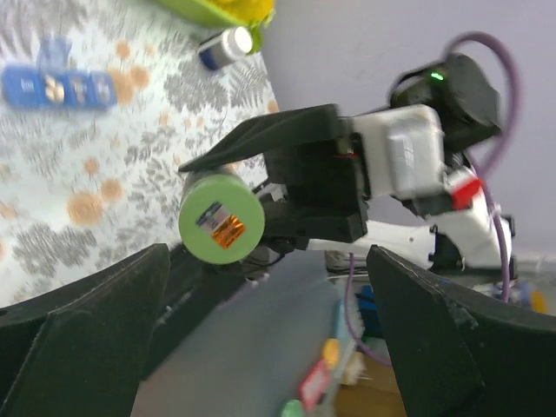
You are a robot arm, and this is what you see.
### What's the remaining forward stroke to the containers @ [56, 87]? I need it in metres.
~0.265 metres

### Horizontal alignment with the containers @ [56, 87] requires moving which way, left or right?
Left

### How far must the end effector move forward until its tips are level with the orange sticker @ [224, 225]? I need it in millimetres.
~38 millimetres

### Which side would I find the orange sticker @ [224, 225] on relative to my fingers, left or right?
Left

